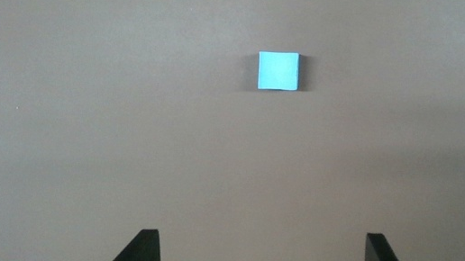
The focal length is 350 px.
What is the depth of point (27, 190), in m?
0.665
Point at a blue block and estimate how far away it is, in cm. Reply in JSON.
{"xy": [277, 67], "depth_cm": 54.2}
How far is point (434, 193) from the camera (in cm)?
61.0
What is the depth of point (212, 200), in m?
0.641
